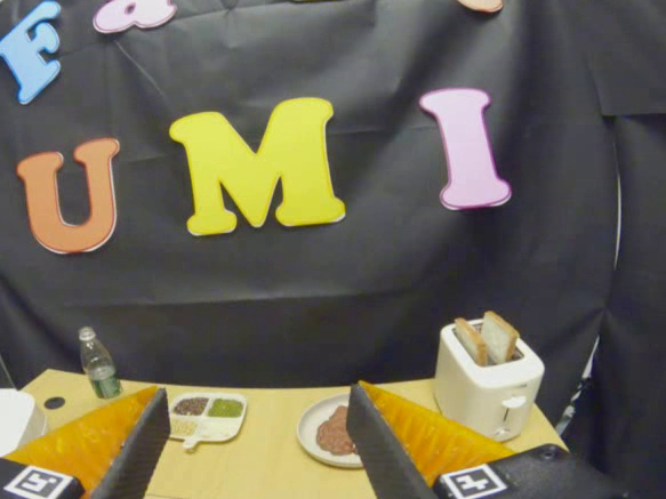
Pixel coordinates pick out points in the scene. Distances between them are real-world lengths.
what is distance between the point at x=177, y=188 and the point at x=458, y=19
Approx. 88.3 centimetres

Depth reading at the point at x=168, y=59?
Approx. 72.6 centimetres

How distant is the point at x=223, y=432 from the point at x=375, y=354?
Approx. 42.0 centimetres

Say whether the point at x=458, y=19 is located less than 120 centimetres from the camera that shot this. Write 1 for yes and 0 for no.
1

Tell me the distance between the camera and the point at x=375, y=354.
Approx. 85.6 centimetres

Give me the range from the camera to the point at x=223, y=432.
Approx. 56.6 centimetres

